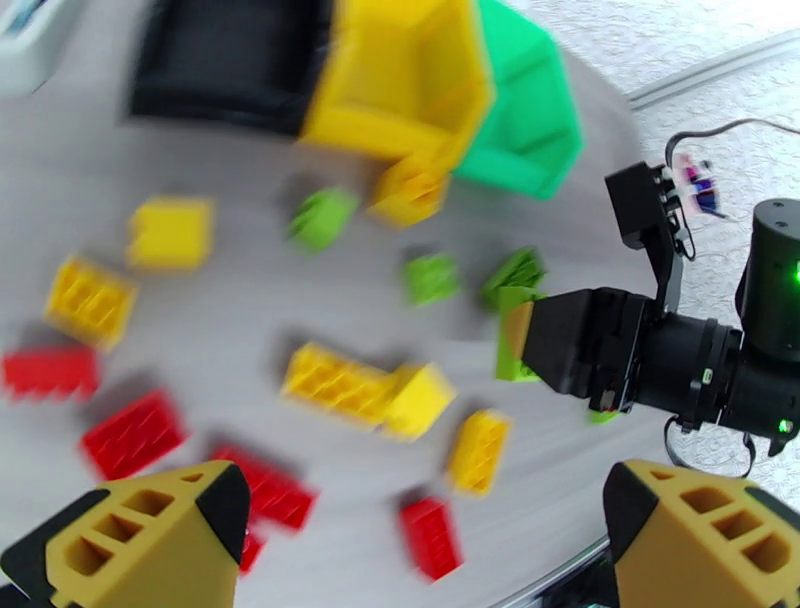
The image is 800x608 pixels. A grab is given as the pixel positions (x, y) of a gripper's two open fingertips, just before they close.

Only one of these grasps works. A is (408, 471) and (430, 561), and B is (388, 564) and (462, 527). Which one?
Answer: B

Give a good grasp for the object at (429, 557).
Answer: [[393, 558], [450, 501]]

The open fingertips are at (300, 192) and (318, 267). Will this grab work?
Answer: Yes

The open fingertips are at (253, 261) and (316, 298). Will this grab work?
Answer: No

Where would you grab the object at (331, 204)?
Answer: [[277, 211], [337, 244]]

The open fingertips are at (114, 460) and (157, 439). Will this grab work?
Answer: No

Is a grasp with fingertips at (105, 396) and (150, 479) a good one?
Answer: Yes

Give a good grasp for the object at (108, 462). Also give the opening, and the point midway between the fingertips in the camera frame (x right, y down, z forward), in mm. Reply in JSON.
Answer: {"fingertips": [[106, 396], [155, 479]], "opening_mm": 54, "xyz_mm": [-158, 79, 181]}

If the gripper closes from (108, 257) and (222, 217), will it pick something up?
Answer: Yes

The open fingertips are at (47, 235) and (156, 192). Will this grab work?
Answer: No

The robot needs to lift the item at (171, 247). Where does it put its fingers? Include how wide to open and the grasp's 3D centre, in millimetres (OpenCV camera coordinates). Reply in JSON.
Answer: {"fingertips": [[133, 186], [220, 296]], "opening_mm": 88, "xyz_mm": [-139, -33, 212]}

